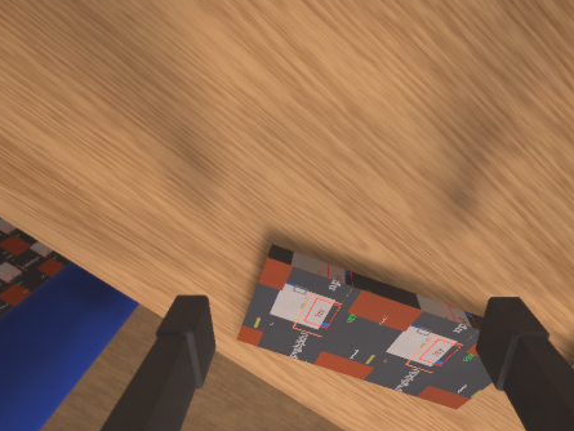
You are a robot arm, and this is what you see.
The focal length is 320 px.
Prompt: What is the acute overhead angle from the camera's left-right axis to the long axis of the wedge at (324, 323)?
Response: 18°

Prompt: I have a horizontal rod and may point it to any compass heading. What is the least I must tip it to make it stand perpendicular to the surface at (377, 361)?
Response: 81°

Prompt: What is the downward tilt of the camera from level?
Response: 61°

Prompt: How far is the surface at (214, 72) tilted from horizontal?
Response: 0°

